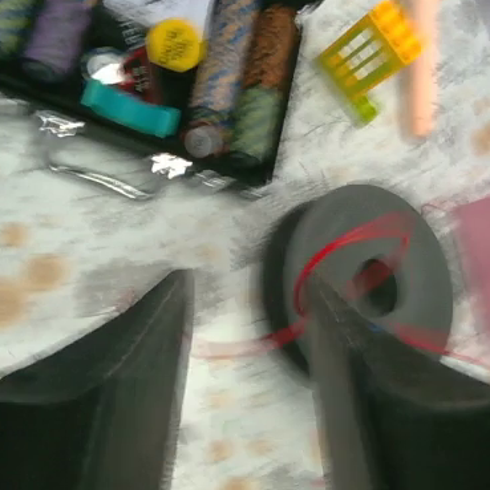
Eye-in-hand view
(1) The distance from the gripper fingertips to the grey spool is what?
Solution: 0.390 m
